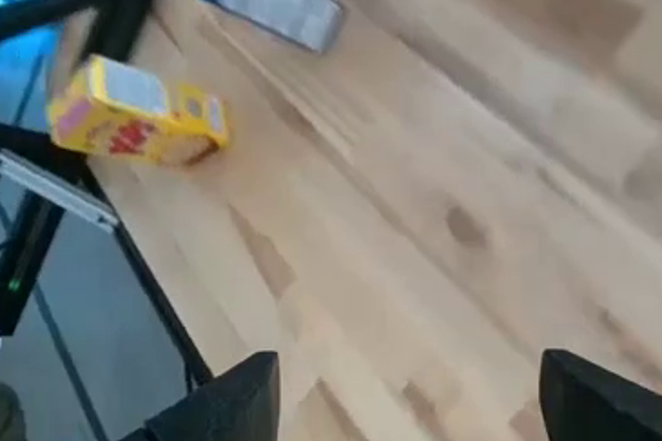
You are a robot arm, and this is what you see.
Question: how long the yellow box is, in millimetres? Roughly is fine. Digits only.
Answer: 132

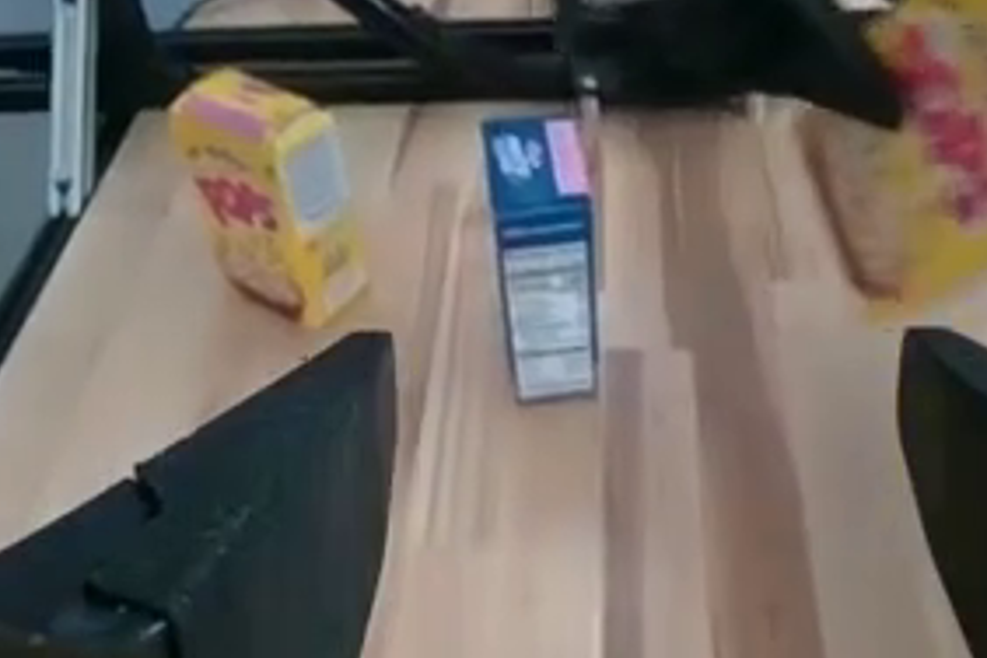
Question: how long the yellow cereal box at (257, 138) is, in millimetres? Roughly is fine. Digits only.
Answer: 140

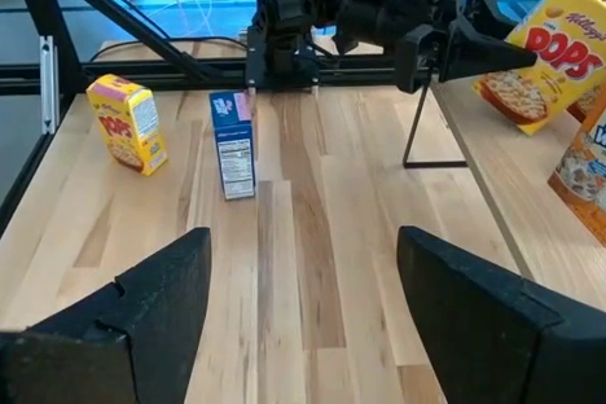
Question: how long the blue cereal box at (228, 101) is, in millimetres? Roughly is fine. Digits only.
Answer: 134

